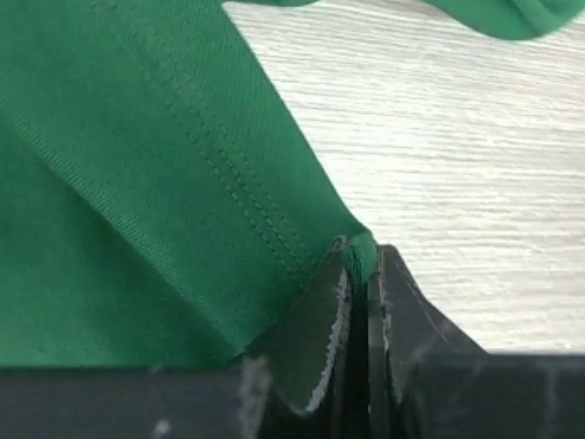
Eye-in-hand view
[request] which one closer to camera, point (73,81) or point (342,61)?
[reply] point (73,81)
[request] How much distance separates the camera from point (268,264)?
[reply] 15.7 centimetres
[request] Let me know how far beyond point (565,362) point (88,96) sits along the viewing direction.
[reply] 12.5 centimetres
